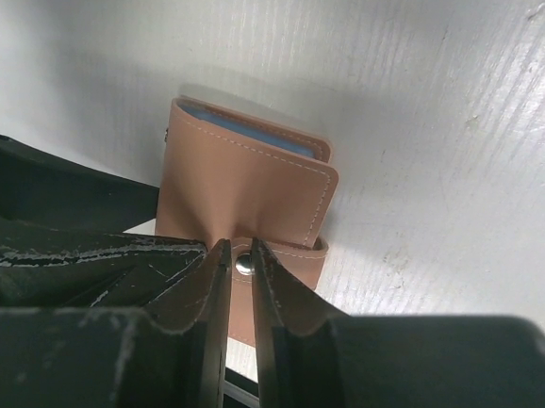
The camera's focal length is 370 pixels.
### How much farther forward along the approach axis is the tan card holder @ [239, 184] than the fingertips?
0.018 metres

